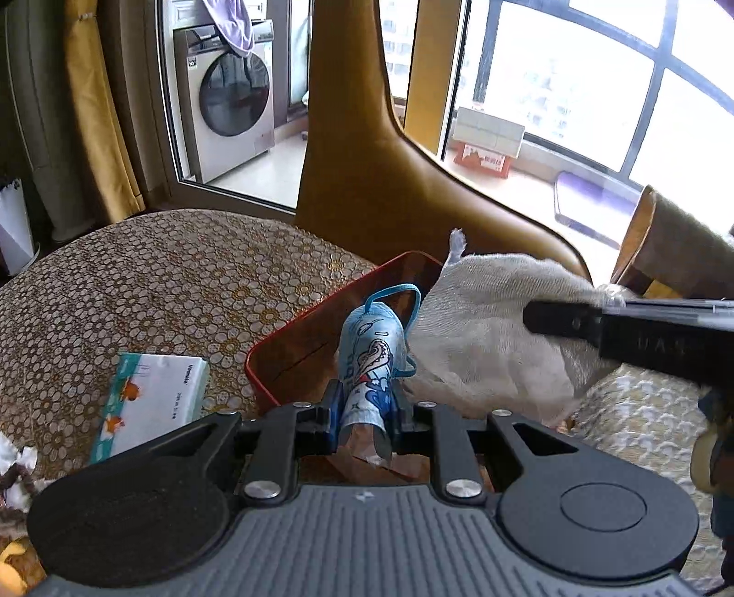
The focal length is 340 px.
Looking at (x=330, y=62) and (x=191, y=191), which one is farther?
(x=191, y=191)

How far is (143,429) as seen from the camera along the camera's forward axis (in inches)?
7.87

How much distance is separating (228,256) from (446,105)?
0.596 meters

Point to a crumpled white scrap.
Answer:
[28, 458]

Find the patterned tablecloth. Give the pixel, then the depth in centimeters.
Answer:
(161,285), 33.2 centimeters

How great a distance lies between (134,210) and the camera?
3.980 ft

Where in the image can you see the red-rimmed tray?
(294, 329)

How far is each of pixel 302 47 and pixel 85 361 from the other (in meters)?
2.249

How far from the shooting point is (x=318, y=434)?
0.303 ft

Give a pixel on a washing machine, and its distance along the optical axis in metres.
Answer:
[230,97], 1.354 metres

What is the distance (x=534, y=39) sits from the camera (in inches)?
54.68

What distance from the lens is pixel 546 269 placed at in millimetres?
146

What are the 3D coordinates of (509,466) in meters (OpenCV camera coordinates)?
(0.033, 0.037, 0.068)

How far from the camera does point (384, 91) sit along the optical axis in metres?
0.524

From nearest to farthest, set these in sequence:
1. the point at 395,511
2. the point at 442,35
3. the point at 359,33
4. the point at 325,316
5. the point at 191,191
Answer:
the point at 395,511 → the point at 325,316 → the point at 359,33 → the point at 442,35 → the point at 191,191

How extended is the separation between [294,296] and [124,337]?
183 mm

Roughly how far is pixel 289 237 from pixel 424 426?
1.123 ft

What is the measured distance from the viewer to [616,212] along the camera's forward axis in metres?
1.634

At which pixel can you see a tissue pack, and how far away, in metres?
(152, 404), 0.215 metres

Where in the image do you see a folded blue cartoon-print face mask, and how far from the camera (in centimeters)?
[373,356], 13.5 centimeters

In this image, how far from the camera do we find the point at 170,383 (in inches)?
9.05

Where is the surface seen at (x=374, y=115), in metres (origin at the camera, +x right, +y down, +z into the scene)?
(0.019, -0.332, 0.537)

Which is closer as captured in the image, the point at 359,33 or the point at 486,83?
the point at 359,33
